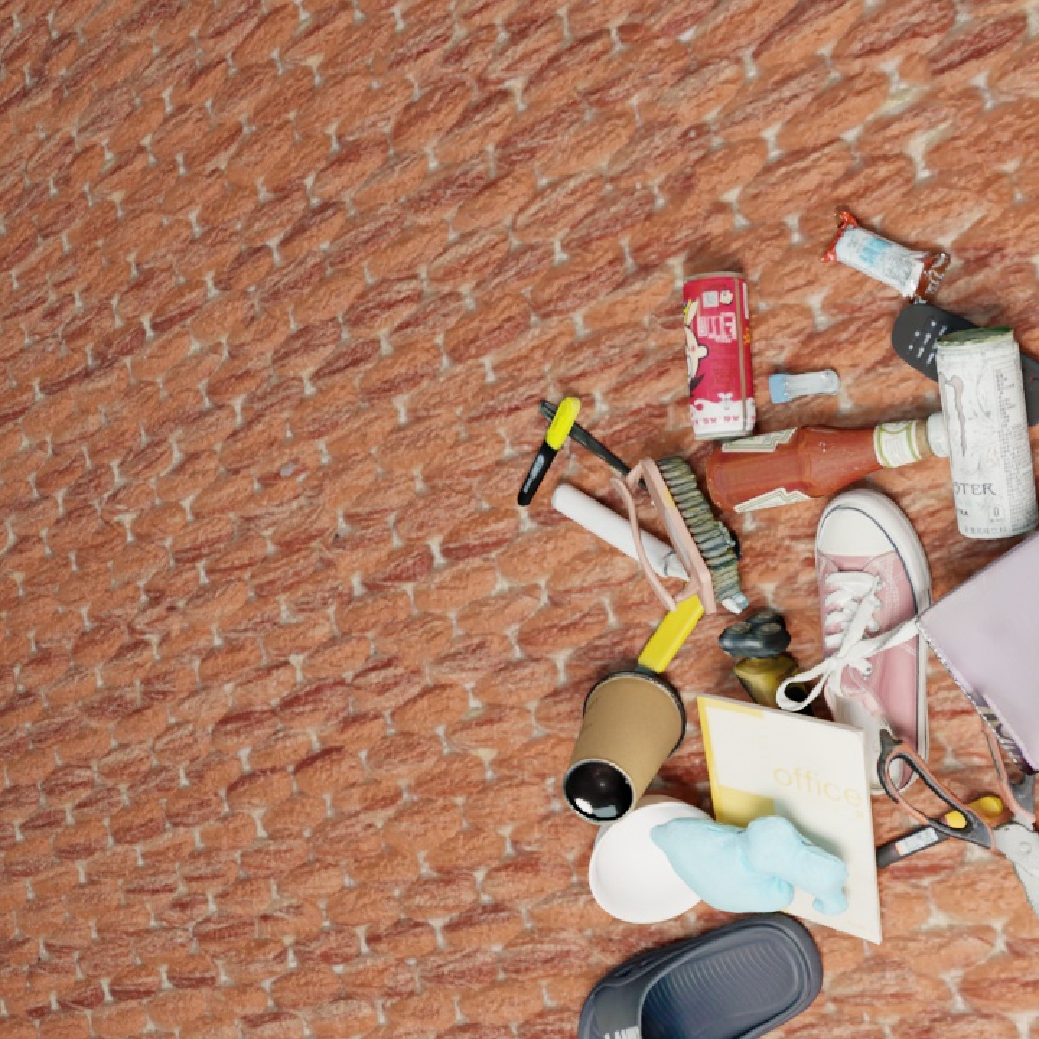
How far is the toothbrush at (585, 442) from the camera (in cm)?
118.0
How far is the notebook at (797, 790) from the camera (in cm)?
105.5
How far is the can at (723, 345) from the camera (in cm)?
109.1
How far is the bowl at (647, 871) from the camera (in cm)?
113.6
